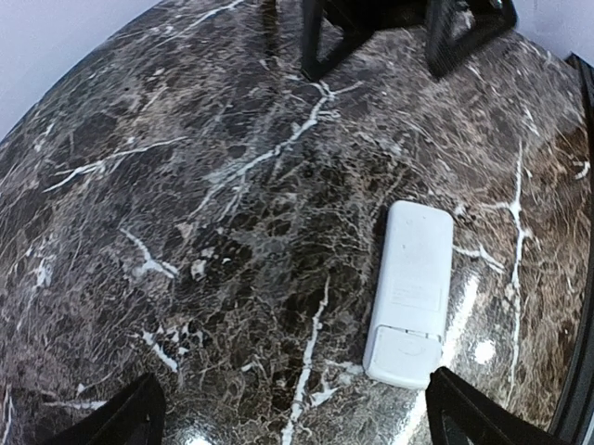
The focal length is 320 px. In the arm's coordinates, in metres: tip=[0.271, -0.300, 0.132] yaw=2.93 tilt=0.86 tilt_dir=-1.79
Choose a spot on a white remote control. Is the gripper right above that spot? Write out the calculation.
White remote control: pixel (406, 329)
Where the gripper would land: (294, 377)
Offset right in the picture ≈ 0.077 m
Offset up in the picture ≈ 0.029 m
Picture right, in the arm's axes = (cos(yaw), sin(yaw)) = (cos(2.93), sin(2.93)) = (-0.978, 0.210)
Picture up, in the arm's axes = (-sin(yaw), cos(yaw)) = (-0.210, -0.978)
Move = offset right × picture right + offset up × picture up = 0.077 × (-0.978, 0.210) + 0.029 × (-0.210, -0.978) = (-0.081, -0.012) m
Target = tip + move = (0.271, -0.300) + (-0.081, -0.012) = (0.190, -0.312) m
Distance to move = √((-0.081)² + (-0.012)²) = 0.082 m
Lined up (within 0.02 m)? 0.082 ≥ 0.02, so no
